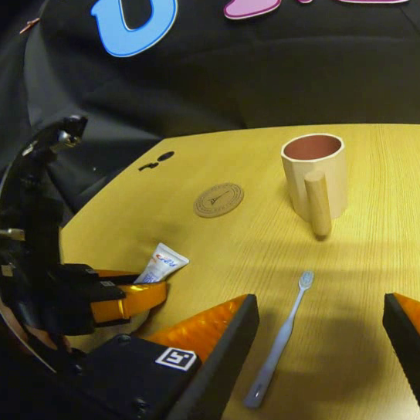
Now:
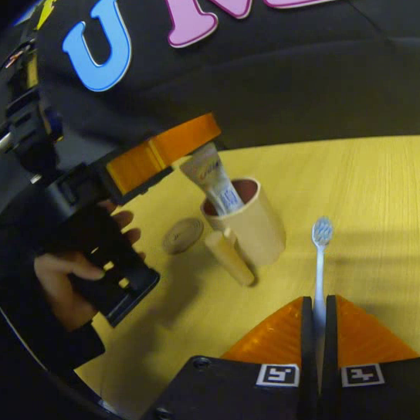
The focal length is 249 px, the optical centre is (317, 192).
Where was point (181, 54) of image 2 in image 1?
[231, 26]
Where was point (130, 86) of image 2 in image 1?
[159, 54]
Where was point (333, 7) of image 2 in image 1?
[386, 8]
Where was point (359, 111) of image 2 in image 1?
[387, 99]
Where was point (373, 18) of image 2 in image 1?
[415, 23]
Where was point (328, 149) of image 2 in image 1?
[356, 130]
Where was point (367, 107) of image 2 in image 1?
[395, 96]
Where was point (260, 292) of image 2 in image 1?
[333, 242]
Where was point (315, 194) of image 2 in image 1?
[358, 163]
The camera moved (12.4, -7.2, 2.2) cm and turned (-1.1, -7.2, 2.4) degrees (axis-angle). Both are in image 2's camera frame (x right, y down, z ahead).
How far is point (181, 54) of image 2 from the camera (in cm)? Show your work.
Same point in image 1: (231, 26)
Lens distortion: too large to triangulate
Depth ≈ 36.1 cm
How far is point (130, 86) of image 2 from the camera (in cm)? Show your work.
Same point in image 1: (159, 54)
Lens distortion: too large to triangulate
Depth ≈ 42.4 cm
